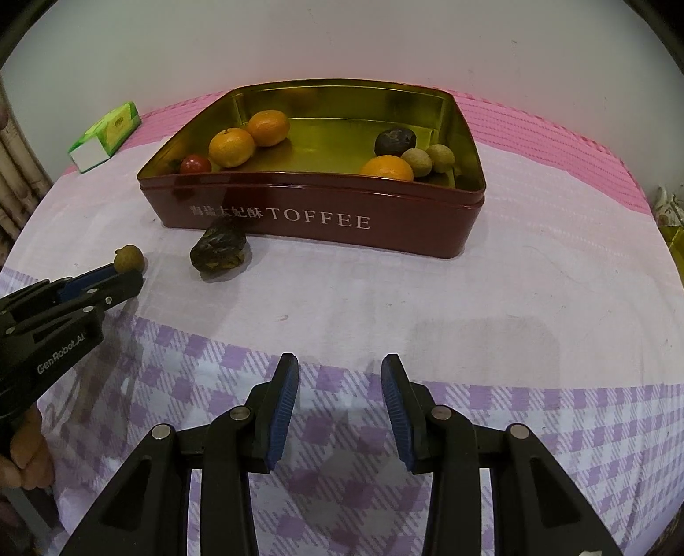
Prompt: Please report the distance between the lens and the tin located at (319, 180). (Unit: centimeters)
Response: 13.0 cm

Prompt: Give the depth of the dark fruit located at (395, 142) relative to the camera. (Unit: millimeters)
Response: 196 mm

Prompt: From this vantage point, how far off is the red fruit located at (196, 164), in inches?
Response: 7.7 in

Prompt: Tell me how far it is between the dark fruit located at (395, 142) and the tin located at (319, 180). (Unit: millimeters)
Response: 104 mm

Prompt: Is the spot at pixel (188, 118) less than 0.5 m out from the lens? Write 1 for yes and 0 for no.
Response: 1

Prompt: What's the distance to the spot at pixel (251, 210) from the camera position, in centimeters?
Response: 15.6 cm

